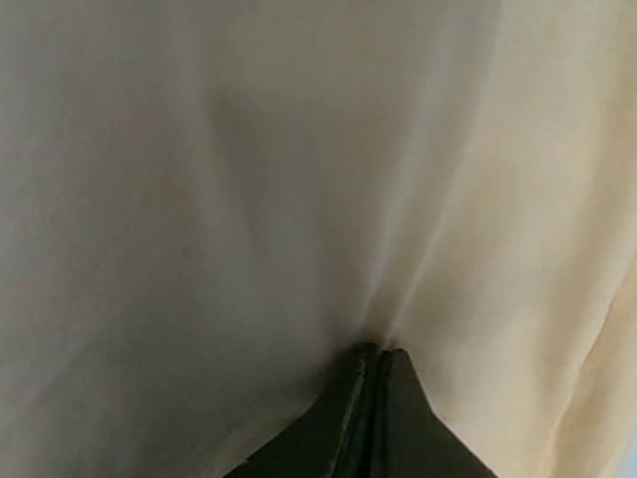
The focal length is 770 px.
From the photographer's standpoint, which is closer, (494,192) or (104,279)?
(104,279)

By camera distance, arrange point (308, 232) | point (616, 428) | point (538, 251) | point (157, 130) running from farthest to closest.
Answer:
1. point (616, 428)
2. point (538, 251)
3. point (308, 232)
4. point (157, 130)

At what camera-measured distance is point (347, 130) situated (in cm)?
13.2

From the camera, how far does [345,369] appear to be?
0.429 ft

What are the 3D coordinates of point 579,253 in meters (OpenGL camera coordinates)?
(0.059, -0.003, -0.167)

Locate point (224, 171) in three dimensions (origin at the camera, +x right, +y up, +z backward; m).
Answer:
(-0.015, 0.011, -0.126)

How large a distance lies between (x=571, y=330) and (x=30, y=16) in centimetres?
13.0

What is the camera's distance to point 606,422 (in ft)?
0.631

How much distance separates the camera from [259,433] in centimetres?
15.3

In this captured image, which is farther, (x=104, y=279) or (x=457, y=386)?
(x=457, y=386)

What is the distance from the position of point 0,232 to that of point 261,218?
0.130ft

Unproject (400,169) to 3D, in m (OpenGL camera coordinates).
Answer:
(0.015, 0.013, -0.140)

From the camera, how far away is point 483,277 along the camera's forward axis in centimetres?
16.0

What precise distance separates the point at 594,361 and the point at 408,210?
74 mm

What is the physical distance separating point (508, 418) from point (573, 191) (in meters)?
0.058

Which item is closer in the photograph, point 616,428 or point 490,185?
point 490,185

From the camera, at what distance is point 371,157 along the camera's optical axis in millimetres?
136

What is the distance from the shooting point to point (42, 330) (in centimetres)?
12.5

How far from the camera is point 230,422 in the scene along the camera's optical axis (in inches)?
5.88

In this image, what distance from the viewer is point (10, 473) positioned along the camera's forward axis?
13.5cm

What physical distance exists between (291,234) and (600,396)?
0.336ft

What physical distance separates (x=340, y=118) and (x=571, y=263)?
70 mm

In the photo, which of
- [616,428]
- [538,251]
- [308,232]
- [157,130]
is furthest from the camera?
[616,428]
